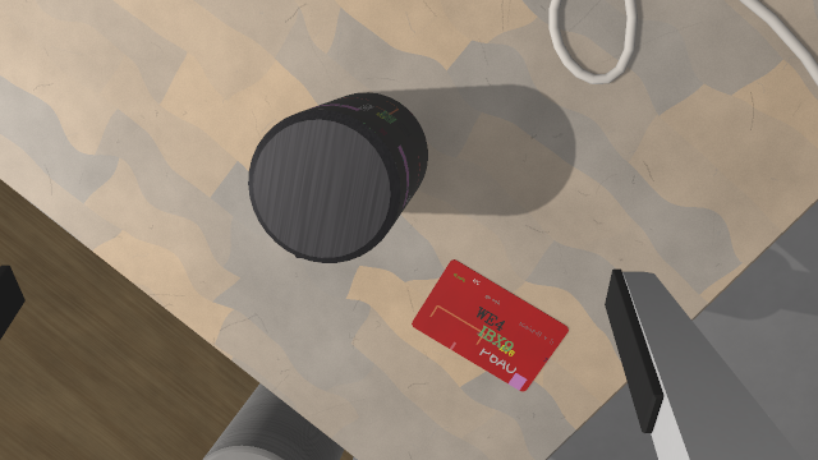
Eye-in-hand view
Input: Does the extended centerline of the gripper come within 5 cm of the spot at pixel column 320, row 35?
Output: no
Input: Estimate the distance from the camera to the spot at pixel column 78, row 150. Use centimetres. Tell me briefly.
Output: Somewhere near 47.2 cm.
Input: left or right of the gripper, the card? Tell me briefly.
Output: I'm going with right.
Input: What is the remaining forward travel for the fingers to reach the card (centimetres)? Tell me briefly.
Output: Roughly 23.7 cm.
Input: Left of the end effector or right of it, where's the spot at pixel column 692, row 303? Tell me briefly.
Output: I'd say right.
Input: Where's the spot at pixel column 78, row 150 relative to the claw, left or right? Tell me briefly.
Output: The answer is left.
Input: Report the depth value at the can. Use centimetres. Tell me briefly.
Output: Approximately 33.4 cm.
